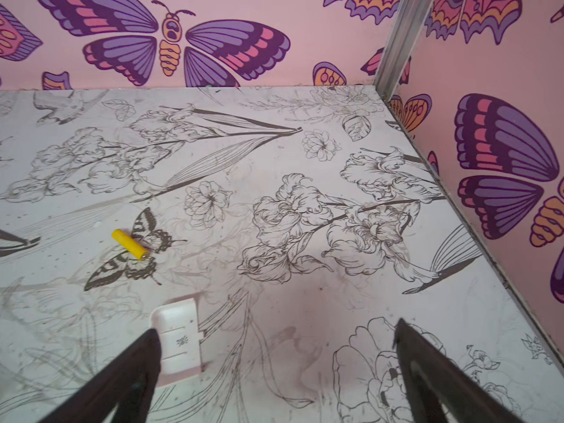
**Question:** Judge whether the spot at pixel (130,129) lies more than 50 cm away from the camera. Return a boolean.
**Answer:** false

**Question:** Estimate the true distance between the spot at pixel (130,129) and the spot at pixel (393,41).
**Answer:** Approximately 46.5 cm.

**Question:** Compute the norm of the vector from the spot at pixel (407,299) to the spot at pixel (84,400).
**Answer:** 23.9 cm

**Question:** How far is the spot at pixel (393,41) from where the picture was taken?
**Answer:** Roughly 42.7 cm from the viewpoint.

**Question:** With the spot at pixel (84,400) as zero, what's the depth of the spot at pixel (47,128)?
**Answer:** The spot at pixel (47,128) is 26.5 cm farther back.

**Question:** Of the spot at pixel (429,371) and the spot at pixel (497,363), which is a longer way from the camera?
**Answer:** My answer is the spot at pixel (497,363).

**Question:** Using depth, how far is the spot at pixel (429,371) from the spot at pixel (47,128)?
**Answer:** About 48.0 cm, straight-line.

